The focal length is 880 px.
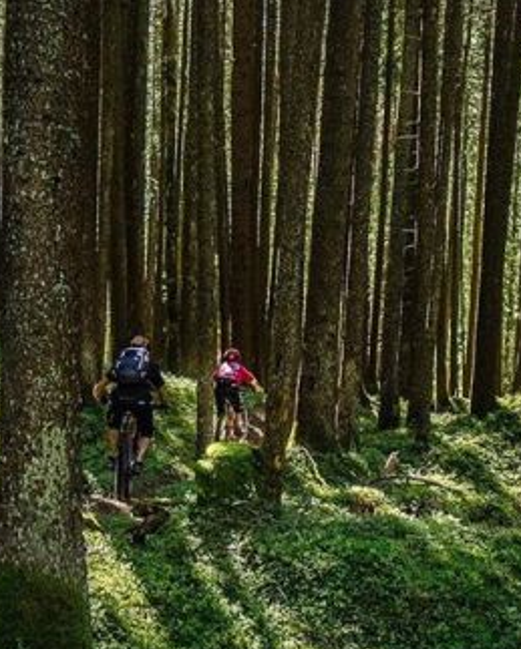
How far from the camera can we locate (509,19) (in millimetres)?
14218

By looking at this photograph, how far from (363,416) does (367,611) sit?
10.2m

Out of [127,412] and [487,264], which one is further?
[487,264]

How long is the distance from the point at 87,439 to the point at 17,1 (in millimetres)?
8237

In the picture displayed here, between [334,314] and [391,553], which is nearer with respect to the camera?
[391,553]

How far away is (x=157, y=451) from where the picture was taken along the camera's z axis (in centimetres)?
1310

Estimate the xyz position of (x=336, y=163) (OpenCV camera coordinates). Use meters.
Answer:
(1.00, -2.13, 11.61)

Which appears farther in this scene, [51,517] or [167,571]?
[167,571]

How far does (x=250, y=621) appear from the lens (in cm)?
769

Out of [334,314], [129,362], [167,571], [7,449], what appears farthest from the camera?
[334,314]

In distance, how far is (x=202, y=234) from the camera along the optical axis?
35.0ft

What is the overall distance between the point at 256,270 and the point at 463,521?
658 cm

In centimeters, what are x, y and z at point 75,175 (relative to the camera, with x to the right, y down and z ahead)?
(-123, -99, 574)

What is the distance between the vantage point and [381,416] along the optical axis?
16.5 metres

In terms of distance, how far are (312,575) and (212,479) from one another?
6.28ft

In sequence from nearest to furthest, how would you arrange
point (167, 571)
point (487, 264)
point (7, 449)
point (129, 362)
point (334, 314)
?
point (7, 449)
point (167, 571)
point (129, 362)
point (334, 314)
point (487, 264)

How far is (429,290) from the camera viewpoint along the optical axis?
15.1 m

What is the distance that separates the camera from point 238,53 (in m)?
15.3

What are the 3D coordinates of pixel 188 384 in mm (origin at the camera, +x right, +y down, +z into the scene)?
(-1381, 1132, 16650)

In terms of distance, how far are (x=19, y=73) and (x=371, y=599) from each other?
5.58 m

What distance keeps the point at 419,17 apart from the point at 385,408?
6.84 m

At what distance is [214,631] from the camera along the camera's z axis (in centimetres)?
747

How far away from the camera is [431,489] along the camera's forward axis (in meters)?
12.3
